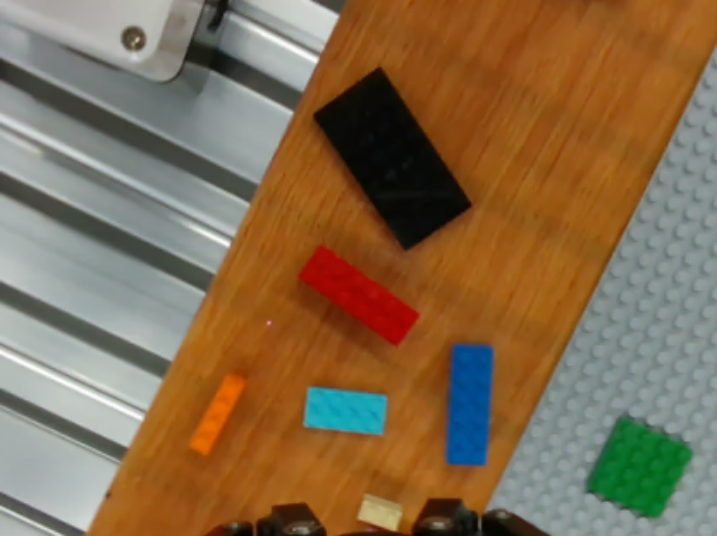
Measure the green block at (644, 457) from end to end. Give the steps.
Real span ~ 3.3 cm
Edges: (622, 505), (656, 431)
Span in the image = sqrt((656 - 622)**2 + (505 - 431)**2) = 81 px
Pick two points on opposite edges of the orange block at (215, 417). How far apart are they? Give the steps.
Real span ~ 3.4 cm
Edges: (198, 450), (238, 374)
Span in the image = sqrt((238 - 198)**2 + (450 - 374)**2) = 86 px
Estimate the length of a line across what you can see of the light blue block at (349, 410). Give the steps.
Real span ~ 3.1 cm
Edges: (307, 406), (384, 415)
Span in the image = sqrt((384 - 307)**2 + (415 - 406)**2) = 78 px
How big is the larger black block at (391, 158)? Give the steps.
Real span ~ 6.3 cm
Edges: (346, 91), (438, 228)
Span in the image = sqrt((438 - 346)**2 + (228 - 91)**2) = 165 px
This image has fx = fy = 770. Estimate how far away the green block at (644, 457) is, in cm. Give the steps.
Depth = focal length * real span / span in the image = 770 * 3.3 / 81 = 31.4 cm
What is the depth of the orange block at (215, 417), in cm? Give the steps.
Depth = focal length * real span / span in the image = 770 * 3.4 / 86 = 30.4 cm
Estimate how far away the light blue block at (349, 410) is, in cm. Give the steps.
Depth = focal length * real span / span in the image = 770 * 3.1 / 78 = 30.6 cm
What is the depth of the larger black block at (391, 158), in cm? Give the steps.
Depth = focal length * real span / span in the image = 770 * 6.3 / 165 = 29.4 cm
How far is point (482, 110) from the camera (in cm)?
30.3
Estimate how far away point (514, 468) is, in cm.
31.9
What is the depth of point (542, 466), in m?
0.32
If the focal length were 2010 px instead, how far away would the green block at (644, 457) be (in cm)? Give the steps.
Depth = focal length * real span / span in the image = 2010 * 3.3 / 81 = 81.9 cm
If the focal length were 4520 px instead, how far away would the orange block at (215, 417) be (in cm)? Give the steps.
Depth = focal length * real span / span in the image = 4520 * 3.4 / 86 = 178.7 cm
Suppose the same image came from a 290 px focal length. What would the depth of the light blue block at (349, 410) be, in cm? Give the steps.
Depth = focal length * real span / span in the image = 290 * 3.1 / 78 = 11.5 cm
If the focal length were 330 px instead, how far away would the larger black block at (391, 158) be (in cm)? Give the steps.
Depth = focal length * real span / span in the image = 330 * 6.3 / 165 = 12.6 cm
